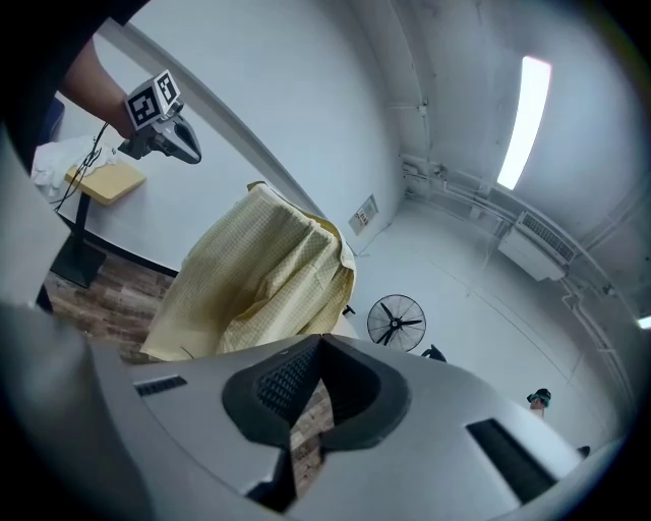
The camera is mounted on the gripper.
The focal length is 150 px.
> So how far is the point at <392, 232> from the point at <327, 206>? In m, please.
1.63 m
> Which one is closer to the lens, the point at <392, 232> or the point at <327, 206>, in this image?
the point at <327, 206>
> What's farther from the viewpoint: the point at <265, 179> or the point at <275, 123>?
the point at <265, 179>
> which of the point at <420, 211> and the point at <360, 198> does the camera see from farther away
the point at <420, 211>
